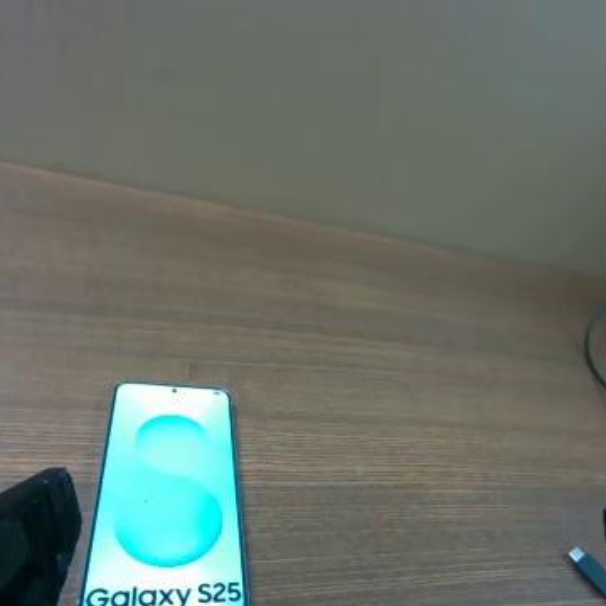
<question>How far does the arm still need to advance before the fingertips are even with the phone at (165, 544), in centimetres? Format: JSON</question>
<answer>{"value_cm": 10.6}</answer>
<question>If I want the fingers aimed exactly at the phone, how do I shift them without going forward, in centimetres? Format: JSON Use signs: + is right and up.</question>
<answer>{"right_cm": -8.4, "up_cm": -13.8}</answer>
